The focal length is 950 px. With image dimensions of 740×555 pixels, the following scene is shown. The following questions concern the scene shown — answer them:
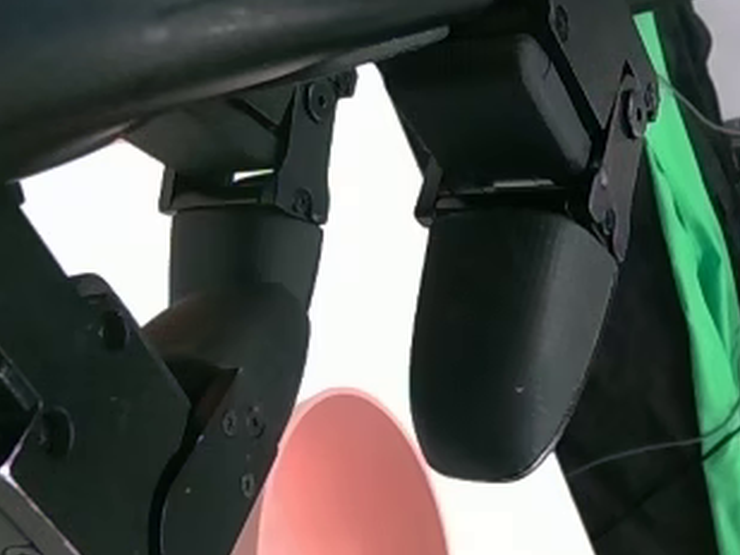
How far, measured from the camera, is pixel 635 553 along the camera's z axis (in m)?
1.015

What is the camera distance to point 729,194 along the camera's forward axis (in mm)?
1289

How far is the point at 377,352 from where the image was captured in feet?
1.468

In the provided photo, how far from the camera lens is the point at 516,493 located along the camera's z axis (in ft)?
1.921

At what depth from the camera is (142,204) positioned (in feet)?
1.050

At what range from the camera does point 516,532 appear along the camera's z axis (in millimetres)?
568

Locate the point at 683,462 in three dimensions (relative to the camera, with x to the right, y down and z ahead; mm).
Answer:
(323, 193, 951)

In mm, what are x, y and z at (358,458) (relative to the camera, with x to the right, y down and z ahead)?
(-3, 57, 306)

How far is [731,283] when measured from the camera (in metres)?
1.045

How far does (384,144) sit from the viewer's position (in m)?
0.511

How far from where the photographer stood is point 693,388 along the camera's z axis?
0.915m

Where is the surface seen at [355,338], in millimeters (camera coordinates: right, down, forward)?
(-5, 27, 432)
